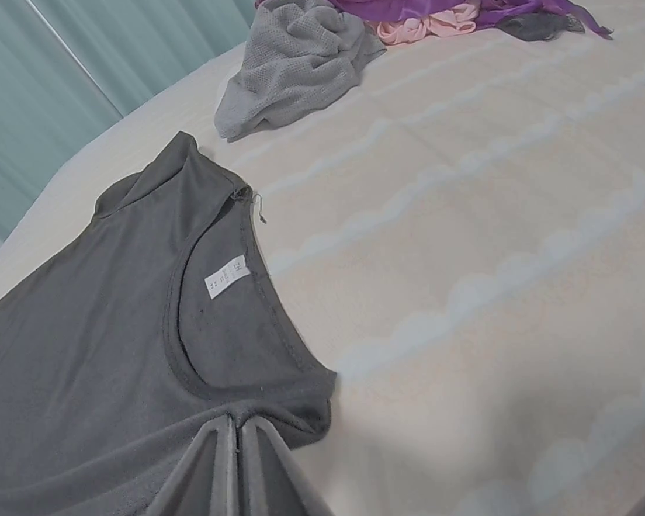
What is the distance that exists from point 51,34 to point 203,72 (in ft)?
3.233

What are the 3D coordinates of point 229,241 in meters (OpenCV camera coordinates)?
(-0.068, -0.012, 0.215)

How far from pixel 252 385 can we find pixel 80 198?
1.967 feet

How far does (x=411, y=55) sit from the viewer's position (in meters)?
0.333

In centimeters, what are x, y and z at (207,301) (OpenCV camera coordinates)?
(-7.4, 2.9, 18.5)

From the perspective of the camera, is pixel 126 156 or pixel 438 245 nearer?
pixel 438 245

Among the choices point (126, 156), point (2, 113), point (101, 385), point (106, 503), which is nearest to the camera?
point (106, 503)

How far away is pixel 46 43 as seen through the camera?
34.90 inches

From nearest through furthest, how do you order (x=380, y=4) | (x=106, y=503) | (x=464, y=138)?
(x=106, y=503)
(x=464, y=138)
(x=380, y=4)

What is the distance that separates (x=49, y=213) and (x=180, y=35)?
3.631 ft

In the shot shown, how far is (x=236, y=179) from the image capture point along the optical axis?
0.866 ft

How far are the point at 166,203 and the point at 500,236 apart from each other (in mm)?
292

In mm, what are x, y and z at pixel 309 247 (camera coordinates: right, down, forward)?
(-8, -7, 193)

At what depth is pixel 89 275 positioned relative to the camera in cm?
25.8

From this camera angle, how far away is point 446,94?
25.1 centimetres

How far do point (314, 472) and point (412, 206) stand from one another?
0.150 meters

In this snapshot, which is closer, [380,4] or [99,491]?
[99,491]

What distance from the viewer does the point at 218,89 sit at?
0.566 metres

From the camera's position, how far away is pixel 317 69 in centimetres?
28.7

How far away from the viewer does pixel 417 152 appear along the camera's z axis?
0.215m

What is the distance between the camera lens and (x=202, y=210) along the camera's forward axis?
251mm

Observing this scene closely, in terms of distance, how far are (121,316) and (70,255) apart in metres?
0.204

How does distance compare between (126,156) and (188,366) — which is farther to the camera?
(126,156)
